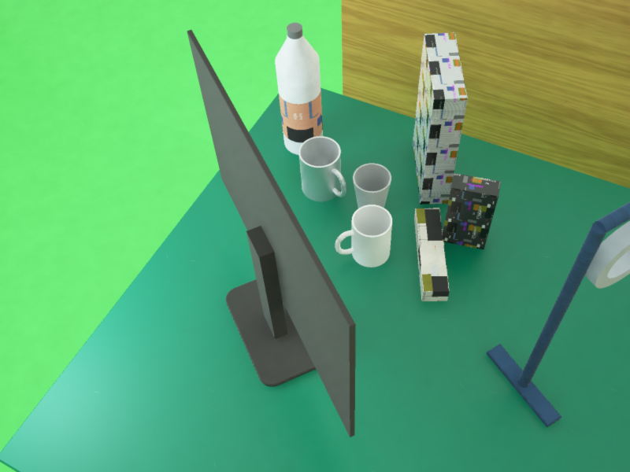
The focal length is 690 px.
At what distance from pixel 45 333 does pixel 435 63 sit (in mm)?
1578

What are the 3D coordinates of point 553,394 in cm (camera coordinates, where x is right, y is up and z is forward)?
(41.1, -27.4, 119.8)

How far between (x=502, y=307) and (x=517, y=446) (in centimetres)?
26.2

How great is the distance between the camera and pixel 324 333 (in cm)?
92.5

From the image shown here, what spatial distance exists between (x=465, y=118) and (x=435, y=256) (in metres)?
0.74

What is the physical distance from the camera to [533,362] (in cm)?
111.5

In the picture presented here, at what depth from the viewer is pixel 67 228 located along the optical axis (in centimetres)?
246.6

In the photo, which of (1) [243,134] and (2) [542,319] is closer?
(1) [243,134]

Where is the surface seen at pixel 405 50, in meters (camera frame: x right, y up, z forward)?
(0.242, 0.497, 1.861)

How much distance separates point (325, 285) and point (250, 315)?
0.53m

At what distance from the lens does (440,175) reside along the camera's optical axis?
137.5 cm

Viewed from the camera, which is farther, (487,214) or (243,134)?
(487,214)

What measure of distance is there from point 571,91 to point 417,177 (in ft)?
1.73

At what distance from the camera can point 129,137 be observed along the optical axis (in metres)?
2.71

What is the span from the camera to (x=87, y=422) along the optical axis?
3.955 ft

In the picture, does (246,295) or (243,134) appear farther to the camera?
(246,295)

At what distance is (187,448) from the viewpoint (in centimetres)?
117.1

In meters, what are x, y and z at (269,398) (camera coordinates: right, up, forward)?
(-0.079, -0.285, 1.216)

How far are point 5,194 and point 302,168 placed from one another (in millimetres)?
1613

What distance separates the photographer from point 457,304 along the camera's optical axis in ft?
4.29

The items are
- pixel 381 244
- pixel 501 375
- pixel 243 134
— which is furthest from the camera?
pixel 381 244

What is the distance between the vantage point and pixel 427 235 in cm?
136.0

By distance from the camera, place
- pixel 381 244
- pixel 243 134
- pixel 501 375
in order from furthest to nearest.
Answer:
pixel 381 244 > pixel 501 375 > pixel 243 134
